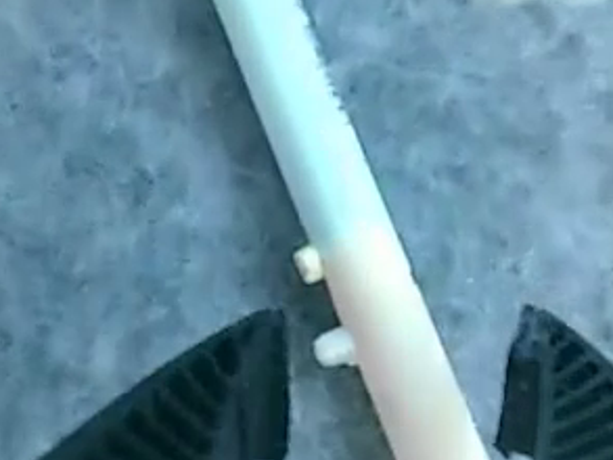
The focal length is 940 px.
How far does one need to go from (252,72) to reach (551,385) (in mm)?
61

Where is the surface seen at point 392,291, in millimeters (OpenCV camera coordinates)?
(12, 9, 132)

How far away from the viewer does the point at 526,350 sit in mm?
117

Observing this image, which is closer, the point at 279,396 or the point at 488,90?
the point at 279,396

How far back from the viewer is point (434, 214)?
143mm

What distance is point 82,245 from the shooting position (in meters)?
0.14

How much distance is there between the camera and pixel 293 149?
0.13m

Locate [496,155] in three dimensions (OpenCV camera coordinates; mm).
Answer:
(30, -12, 145)

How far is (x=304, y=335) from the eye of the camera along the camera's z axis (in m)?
0.14

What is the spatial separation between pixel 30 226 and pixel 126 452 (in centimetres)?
4.9

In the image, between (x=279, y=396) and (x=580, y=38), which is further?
(x=580, y=38)

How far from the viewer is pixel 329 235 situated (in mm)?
132

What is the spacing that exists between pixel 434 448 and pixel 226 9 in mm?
70

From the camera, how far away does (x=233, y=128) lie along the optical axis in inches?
5.59

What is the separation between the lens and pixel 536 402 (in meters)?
0.11

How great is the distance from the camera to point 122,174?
13.9 centimetres

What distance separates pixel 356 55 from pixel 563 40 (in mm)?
34

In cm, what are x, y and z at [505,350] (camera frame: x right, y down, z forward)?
(3.0, 1.8, 14.2)

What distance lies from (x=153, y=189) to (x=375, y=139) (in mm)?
34
